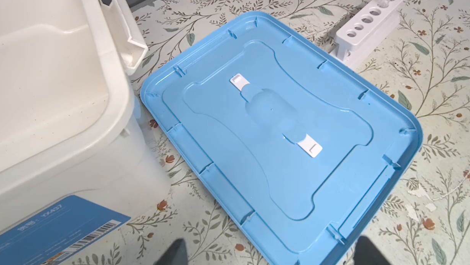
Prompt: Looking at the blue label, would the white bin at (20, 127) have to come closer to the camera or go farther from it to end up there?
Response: closer

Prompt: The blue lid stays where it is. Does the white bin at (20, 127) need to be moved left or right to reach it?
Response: right

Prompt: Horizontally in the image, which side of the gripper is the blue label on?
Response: left

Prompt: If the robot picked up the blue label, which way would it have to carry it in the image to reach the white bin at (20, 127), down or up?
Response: up

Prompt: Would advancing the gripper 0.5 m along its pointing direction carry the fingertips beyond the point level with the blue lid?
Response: yes

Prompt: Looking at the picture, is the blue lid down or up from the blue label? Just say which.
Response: up

